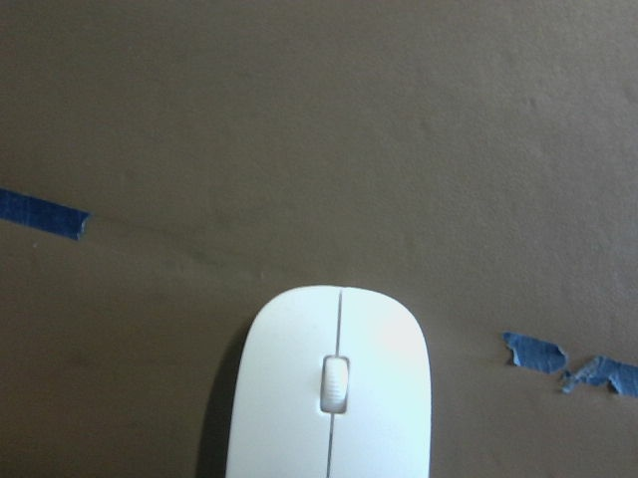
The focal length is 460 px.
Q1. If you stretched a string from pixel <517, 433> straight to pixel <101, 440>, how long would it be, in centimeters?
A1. The direct distance between pixel <517, 433> and pixel <101, 440> works out to 13.7 centimeters.

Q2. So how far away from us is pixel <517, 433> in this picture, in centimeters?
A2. Seen from the camera, pixel <517, 433> lies at a depth of 15.1 centimeters.

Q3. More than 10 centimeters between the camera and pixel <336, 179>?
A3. Yep

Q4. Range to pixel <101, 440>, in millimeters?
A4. Pixel <101, 440> sits 154 millimeters from the camera.

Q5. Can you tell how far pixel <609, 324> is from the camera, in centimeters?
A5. Pixel <609, 324> is at a depth of 15.1 centimeters.

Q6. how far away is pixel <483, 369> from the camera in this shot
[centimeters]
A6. Pixel <483, 369> sits 15.1 centimeters from the camera.

